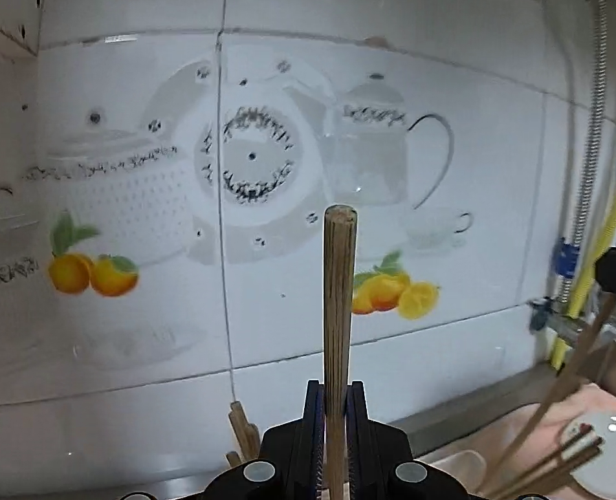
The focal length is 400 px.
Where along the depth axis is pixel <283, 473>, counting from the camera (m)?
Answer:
Close to 0.078 meters.
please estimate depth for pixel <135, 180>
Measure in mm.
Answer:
Estimated at 239 millimeters.
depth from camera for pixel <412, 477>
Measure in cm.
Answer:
About 7.0 centimeters from the camera.
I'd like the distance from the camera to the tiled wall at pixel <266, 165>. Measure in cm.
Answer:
About 27.0 centimeters from the camera.
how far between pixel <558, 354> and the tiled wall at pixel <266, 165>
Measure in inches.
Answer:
Around 19.1 inches, point to point.
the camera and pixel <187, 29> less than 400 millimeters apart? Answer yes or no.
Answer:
Yes.
